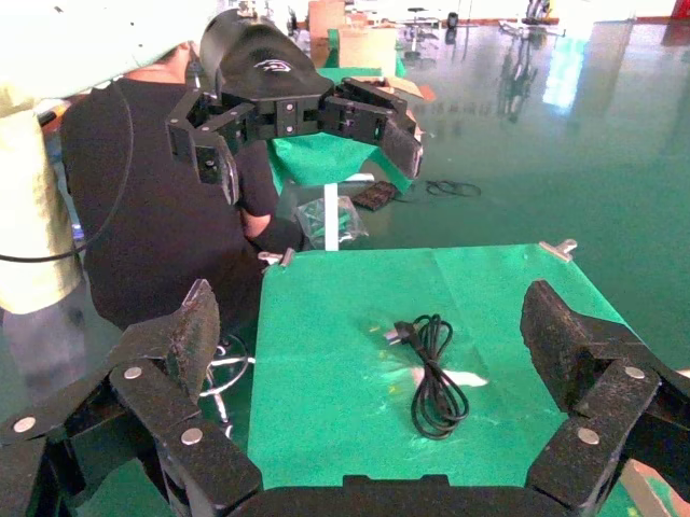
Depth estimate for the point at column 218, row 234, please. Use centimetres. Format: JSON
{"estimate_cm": 103.2}
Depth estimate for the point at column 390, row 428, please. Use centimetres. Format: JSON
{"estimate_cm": 59.7}
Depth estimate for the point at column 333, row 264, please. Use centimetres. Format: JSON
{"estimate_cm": 91.2}
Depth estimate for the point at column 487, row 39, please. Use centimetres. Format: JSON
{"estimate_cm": 513.0}
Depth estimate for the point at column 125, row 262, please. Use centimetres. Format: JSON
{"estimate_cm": 99.6}
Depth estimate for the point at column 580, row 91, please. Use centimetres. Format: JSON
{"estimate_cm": 412.6}
